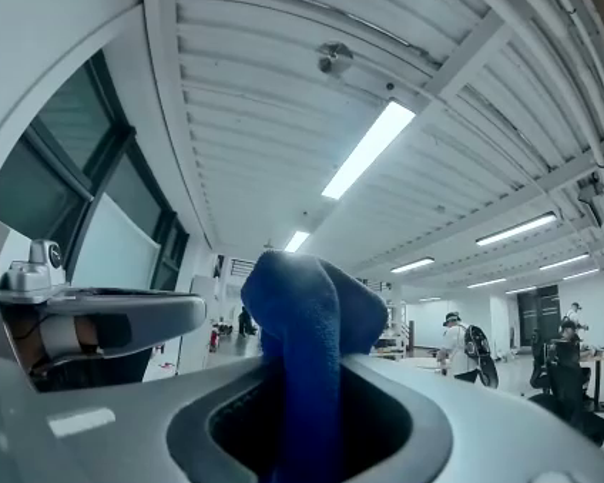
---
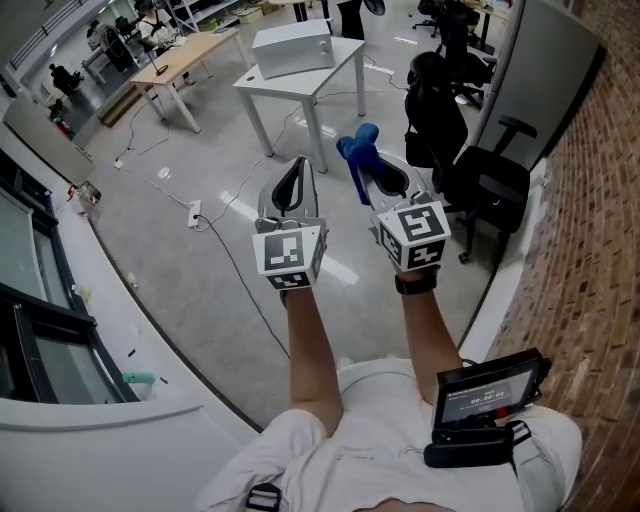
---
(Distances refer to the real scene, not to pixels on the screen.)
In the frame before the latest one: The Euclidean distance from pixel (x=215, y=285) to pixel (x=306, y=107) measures 3.2 metres.
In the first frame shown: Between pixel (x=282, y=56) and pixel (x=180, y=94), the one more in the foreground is pixel (x=282, y=56).
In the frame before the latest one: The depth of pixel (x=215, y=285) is 3.6 metres.
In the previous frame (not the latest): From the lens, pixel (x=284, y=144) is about 1.9 metres away.
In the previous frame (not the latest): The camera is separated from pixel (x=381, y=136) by 1.3 metres.
